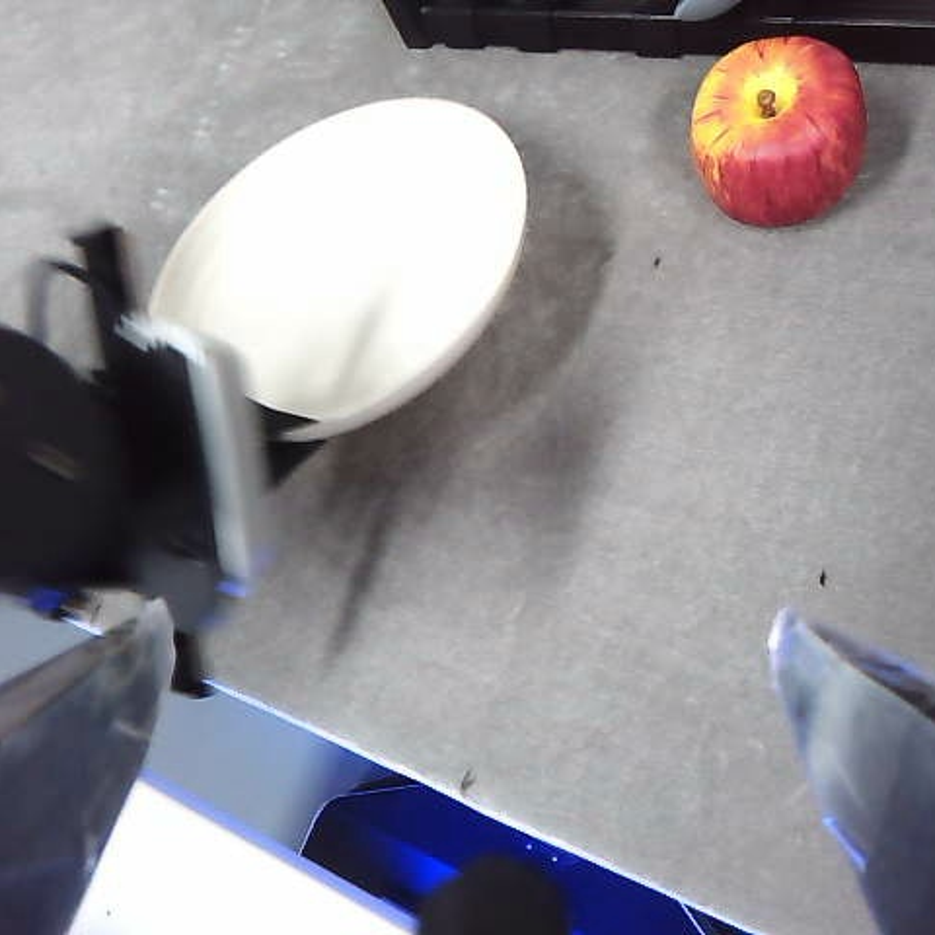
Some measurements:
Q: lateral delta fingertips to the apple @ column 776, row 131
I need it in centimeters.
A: For the apple @ column 776, row 131: 11.7 centimeters right.
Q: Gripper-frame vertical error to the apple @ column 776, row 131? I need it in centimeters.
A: Move 6.9 centimeters up.
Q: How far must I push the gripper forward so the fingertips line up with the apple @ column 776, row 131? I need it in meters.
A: 0.253 meters from the fingertips.
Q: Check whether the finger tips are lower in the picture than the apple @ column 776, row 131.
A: Yes.
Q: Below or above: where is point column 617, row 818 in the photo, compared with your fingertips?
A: In the photo, point column 617, row 818 is below the fingertips.
